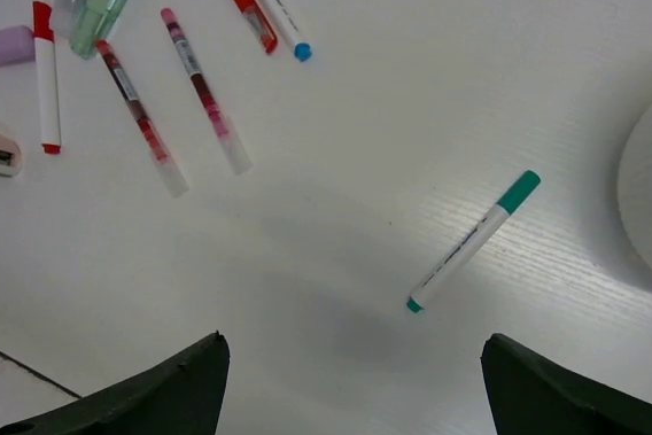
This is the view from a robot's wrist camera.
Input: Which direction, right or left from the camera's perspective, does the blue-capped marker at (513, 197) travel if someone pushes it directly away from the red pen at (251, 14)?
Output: right
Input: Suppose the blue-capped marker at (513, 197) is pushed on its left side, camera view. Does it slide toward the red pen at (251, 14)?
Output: no
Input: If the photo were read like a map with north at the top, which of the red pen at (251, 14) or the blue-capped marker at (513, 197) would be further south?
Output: the blue-capped marker
